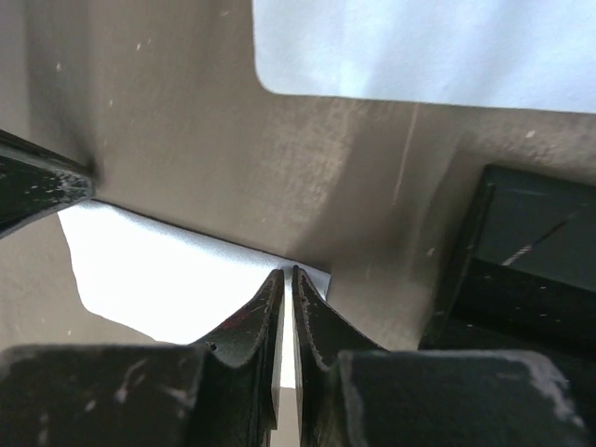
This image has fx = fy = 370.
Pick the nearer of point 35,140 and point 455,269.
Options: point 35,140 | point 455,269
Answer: point 455,269
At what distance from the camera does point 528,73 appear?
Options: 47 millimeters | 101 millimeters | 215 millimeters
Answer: 101 millimeters
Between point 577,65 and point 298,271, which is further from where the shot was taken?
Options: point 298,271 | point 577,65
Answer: point 298,271
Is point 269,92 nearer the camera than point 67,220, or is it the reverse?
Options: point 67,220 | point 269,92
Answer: point 269,92
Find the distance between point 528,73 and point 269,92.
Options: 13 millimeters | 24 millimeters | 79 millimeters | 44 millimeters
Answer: 79 millimeters
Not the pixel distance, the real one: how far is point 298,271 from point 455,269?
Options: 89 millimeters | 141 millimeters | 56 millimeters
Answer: 56 millimeters
